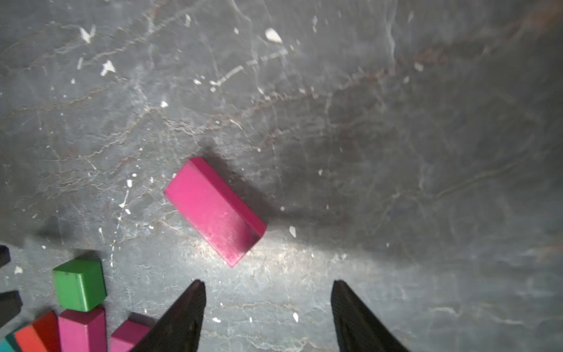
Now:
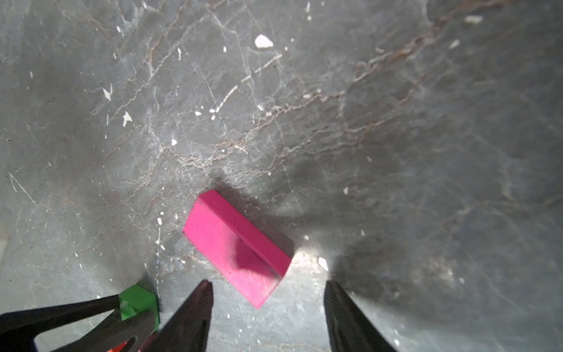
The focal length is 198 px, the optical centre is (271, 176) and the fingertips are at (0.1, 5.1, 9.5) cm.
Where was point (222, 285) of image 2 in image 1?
[191, 251]
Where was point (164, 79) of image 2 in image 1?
[165, 39]
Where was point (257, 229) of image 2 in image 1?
[239, 198]
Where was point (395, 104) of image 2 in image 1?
[365, 112]
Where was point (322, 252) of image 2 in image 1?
[293, 221]
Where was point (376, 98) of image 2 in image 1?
[353, 104]
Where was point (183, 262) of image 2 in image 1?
[151, 227]
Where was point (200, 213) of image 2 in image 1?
[190, 175]
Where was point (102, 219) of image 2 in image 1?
[45, 175]
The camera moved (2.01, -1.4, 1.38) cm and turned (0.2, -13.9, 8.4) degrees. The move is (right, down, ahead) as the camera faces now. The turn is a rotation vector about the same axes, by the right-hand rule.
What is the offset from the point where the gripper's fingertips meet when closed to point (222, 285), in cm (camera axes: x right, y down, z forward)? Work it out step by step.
Match in image 1: (191, 251)
Lens distortion: small
With the camera's turn undone = (191, 251) rotated by (-0.2, 13.9, -8.4) degrees = (253, 254)
Shift in x = 253 - 222 = 31 px
Pixels from centre = 253 - 271 = -18 px
Depth = (focal length * move right - pixels from centre * move ahead) / shift = (198 * 2.01 - (-18) * 1.38) / 31 = (397.98 - (-24.84)) / 31 = 422.82 / 31 = 13.6 cm
Right of the camera ≈ -3.4 cm
Down from the camera ≈ 7.0 cm
Offset = (right, down, depth) - fingertips = (-3.4, 7.0, 13.6) - (0.1, 5.1, 9.5) = (-3.5, 1.9, 4.1) cm
Between the fingers? no
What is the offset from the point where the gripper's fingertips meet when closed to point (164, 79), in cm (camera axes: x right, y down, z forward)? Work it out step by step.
Match in image 1: (165, 39)
Lens distortion: small
With the camera's turn undone = (165, 39) rotated by (-0.2, 13.9, -8.4) degrees = (204, 66)
Shift in x = 204 - 164 = 40 px
Pixels from centre = 204 - 271 = -67 px
Depth = (focal length * move right - pixels from centre * move ahead) / shift = (198 * 2.01 - (-67) * 1.38) / 40 = (397.98 - (-92.46)) / 40 = 490.44 / 40 = 12.3 cm
Right of the camera ≈ -6.7 cm
Down from the camera ≈ -5.6 cm
Offset = (right, down, depth) - fingertips = (-6.7, -5.6, 12.3) - (0.1, 5.1, 9.5) = (-6.8, -10.7, 2.8) cm
Between the fingers? no
